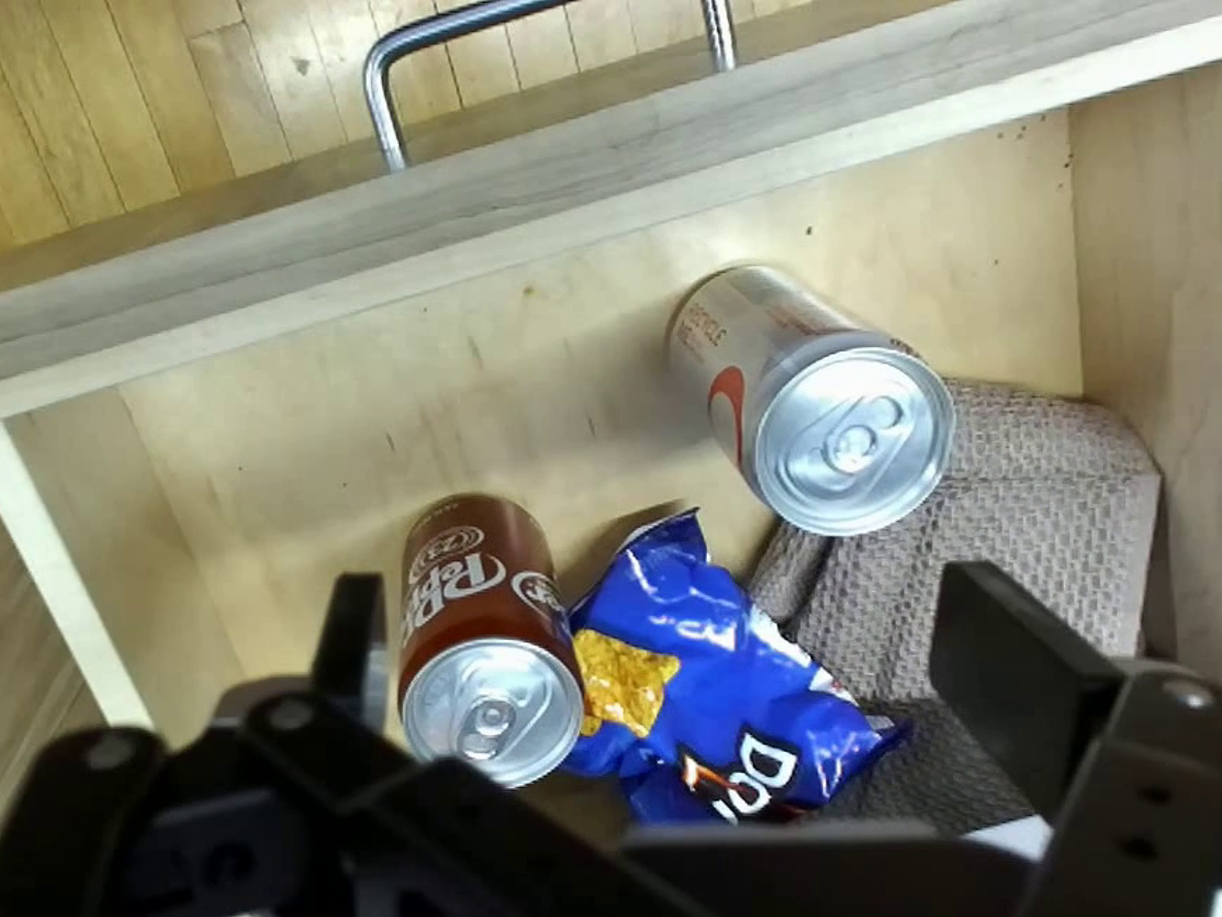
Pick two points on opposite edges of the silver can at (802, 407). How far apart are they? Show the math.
True size ≈ 5.3 cm
Edges: (753, 493), (853, 320)
Apparent size = √((853 - 753)² + (493 - 320)²) = 200 px
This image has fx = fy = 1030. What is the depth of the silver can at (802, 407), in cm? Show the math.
Distance from the camera = focal length · true size / apparent size = 1030 · 5.3 / 200 = 27.3 cm
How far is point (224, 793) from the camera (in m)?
0.113
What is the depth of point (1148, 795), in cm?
9.4
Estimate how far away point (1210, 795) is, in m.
0.094
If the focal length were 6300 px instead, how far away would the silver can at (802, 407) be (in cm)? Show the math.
Distance from the camera = focal length · true size / apparent size = 6300 · 5.3 / 200 = 166.9 cm
